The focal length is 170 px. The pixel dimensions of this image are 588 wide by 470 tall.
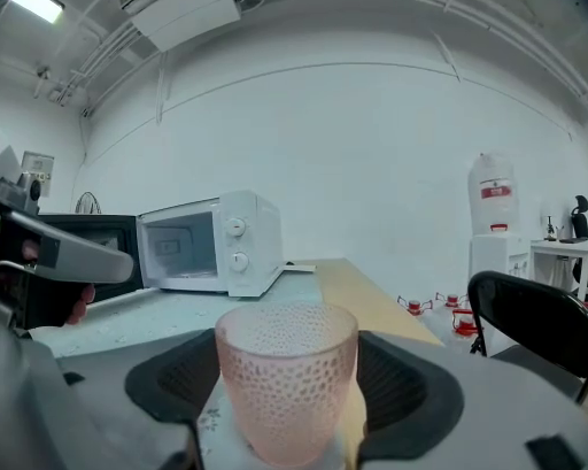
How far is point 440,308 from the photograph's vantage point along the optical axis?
2.408 feet

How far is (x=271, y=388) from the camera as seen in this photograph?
0.057 metres

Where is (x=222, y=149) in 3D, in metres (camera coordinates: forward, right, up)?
(1.059, -0.478, 0.579)

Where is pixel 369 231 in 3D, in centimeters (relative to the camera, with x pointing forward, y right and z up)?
(95.3, 43.0, 2.2)

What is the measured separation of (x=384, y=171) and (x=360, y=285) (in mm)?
785

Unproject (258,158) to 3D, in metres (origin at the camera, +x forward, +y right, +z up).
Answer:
(1.029, -0.216, 0.484)

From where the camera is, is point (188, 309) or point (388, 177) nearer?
point (188, 309)

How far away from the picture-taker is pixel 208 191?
107.0 centimetres

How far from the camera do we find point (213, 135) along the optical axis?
3.504ft

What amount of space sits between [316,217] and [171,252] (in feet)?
2.442

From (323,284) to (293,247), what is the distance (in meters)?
0.524

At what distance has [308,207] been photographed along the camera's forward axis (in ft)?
3.262

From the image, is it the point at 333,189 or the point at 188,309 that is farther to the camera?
the point at 333,189

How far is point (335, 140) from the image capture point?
0.974m

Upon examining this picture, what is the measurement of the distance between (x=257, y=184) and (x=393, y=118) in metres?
0.971

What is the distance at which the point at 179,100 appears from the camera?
1.114m

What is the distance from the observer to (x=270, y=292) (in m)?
0.437

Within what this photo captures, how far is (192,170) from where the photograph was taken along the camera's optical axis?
3.566ft

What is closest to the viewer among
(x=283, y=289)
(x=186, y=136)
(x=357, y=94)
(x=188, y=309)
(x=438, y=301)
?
(x=188, y=309)

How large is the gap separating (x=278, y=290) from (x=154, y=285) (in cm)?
39.1

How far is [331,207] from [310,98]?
0.753 metres

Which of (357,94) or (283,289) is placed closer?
(283,289)

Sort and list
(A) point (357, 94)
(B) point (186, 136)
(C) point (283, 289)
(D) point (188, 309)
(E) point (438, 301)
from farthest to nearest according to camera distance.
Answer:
(B) point (186, 136) > (A) point (357, 94) > (E) point (438, 301) > (C) point (283, 289) > (D) point (188, 309)
